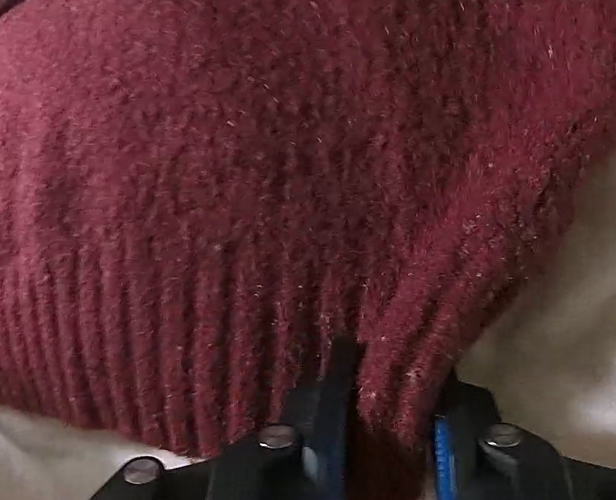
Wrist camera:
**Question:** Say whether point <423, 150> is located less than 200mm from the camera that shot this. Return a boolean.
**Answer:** True

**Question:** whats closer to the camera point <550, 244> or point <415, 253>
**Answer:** Point <550, 244>.

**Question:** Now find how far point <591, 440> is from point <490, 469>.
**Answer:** 51mm.

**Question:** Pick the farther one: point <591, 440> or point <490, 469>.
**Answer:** Point <591, 440>.

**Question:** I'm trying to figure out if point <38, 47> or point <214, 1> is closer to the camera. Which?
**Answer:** Point <214, 1>.

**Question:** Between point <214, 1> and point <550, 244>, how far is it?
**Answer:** 133mm.

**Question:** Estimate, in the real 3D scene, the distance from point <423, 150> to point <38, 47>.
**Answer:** 197mm.

